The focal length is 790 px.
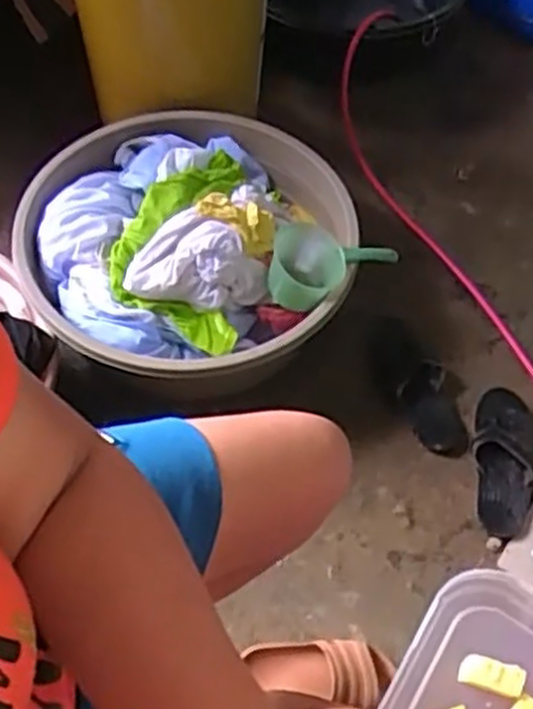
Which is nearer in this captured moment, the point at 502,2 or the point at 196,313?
the point at 196,313

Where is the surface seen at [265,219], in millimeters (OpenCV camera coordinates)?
(-1, -251, 1458)

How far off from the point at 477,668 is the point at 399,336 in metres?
1.133

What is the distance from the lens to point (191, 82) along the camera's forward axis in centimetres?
156.1

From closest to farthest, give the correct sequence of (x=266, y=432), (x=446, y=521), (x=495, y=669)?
(x=495, y=669)
(x=266, y=432)
(x=446, y=521)

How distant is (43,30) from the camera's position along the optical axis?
1740 millimetres

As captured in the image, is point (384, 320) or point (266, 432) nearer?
point (266, 432)

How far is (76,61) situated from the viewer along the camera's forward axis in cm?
177.4

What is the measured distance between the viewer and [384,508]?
138.3 cm

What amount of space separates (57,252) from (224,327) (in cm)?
33.5

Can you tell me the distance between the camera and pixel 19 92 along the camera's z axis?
5.969 feet

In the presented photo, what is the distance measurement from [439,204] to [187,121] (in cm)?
57.2

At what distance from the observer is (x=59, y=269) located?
1426 millimetres

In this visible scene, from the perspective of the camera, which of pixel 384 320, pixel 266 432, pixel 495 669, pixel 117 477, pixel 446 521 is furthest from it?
pixel 384 320

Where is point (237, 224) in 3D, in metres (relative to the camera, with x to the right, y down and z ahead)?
(-0.052, -0.236, 1.426)

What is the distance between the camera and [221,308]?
1434mm

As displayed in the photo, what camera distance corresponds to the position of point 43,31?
1.740 meters

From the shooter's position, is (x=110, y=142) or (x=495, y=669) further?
(x=110, y=142)

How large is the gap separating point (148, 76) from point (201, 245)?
17.01 inches

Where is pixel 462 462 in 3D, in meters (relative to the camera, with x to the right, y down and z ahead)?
(0.346, 0.190, 1.406)

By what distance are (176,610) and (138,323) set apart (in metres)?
1.022

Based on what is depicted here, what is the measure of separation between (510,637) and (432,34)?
161.3 cm

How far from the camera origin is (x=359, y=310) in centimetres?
160.6
